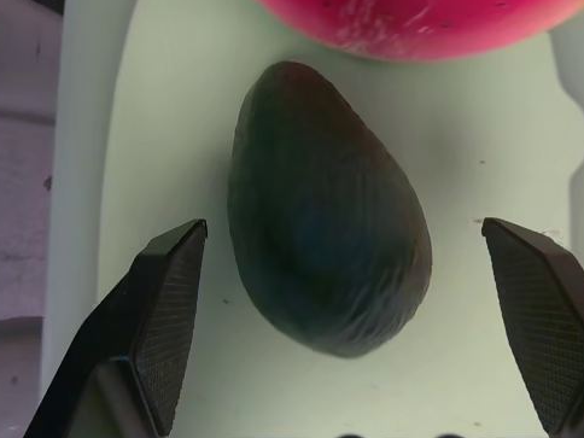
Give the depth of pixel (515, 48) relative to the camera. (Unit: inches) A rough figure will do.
Depth: 7 inches.
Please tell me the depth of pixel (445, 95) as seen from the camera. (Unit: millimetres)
About 165 millimetres.
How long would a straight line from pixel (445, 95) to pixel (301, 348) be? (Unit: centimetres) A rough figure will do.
Around 10 centimetres.
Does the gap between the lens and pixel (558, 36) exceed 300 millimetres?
no
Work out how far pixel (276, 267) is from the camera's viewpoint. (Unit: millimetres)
Looks like 103 millimetres.
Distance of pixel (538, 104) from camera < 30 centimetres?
yes
